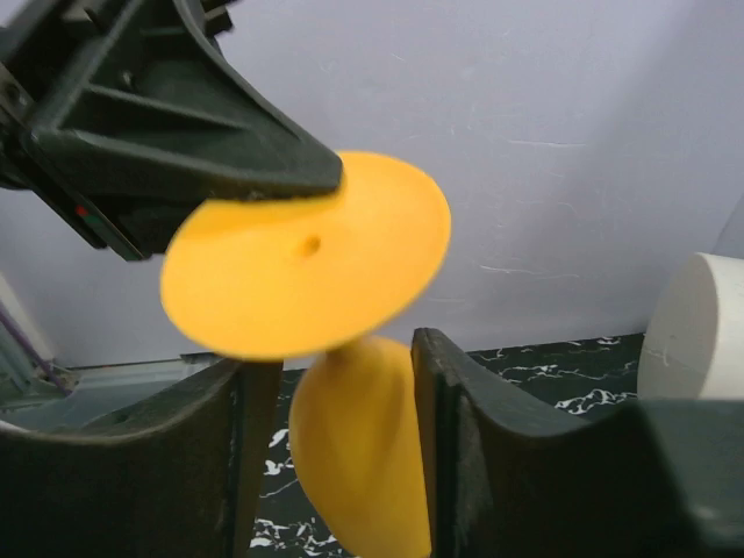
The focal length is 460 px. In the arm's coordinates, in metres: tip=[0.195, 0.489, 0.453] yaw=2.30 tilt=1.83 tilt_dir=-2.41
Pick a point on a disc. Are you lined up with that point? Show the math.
Disc: at (267, 279)
Going straight down, the gripper lands at: (348, 334)
Gap right in the picture: about -0.018 m
Gap up in the picture: about -0.022 m, after correcting for the viewing angle (in raw pixels, the point is above the landing spot)
Picture right, in the arm's axes = (cos(yaw), sin(yaw)) = (cos(2.30), sin(2.30)) = (-0.666, 0.746)
Picture up, in the arm's axes = (-sin(yaw), cos(yaw)) = (-0.746, -0.666)
Move = gap right * picture right + gap up * picture up = -0.018 * (-0.666, 0.746) + (-0.022) * (-0.746, -0.666) = (0.028, 0.001) m
New position = tip + move = (0.195, 0.489) + (0.028, 0.001) = (0.223, 0.490) m
Length of the move = sqrt(0.028^2 + 0.001^2) = 0.028 m
Lined up (within 0.02 m)? 0.028 >= 0.02, so no
